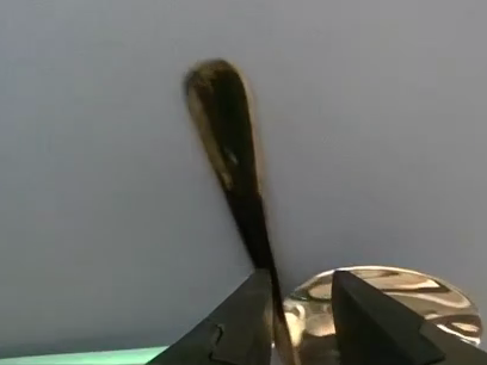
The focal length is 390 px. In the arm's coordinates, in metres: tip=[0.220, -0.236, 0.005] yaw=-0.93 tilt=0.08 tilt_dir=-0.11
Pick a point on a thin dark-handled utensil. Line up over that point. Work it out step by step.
Thin dark-handled utensil: at (230, 148)
Going straight down, the gripper lands at: (298, 266)
Error right in the picture ~ -0.021 m
Error up in the picture ~ 0.038 m
Picture right, in the arm's axes = (cos(yaw), sin(yaw)) = (cos(-0.93), sin(-0.93)) = (0.598, -0.802)
Picture up, in the arm's axes = (-sin(yaw), cos(yaw)) = (0.802, 0.598)
Move = error right * picture right + error up * picture up = -0.021 * (0.598, -0.802) + 0.038 * (0.802, 0.598) = (0.018, 0.040) m
New position = tip + move = (0.220, -0.236) + (0.018, 0.040) = (0.238, -0.196) m
Distance to move = sqrt(0.018**2 + 0.040**2) = 0.044 m
Lined up to begin with (within 0.02 m)? 0.044 >= 0.02, so no
